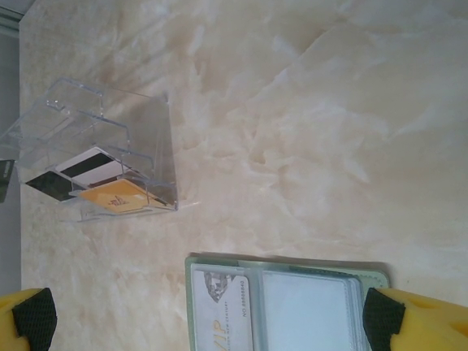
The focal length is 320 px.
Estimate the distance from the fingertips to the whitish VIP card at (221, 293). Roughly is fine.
About 6 inches.
